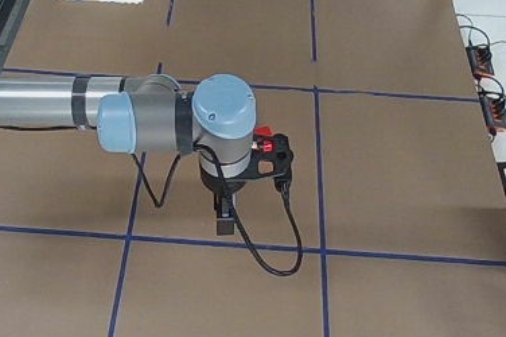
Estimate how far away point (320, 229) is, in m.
1.034
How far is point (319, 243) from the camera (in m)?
1.016
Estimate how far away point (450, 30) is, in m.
1.355
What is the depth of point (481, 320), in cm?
93.2
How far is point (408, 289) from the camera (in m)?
0.967
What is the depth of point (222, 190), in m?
0.727
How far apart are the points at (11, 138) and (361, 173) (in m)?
0.806
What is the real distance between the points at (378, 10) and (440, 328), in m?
0.828
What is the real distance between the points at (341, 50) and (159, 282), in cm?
73.6
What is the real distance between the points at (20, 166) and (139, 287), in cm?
39.2
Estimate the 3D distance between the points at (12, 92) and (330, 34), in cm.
88.4
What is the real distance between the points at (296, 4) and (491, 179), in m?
0.665
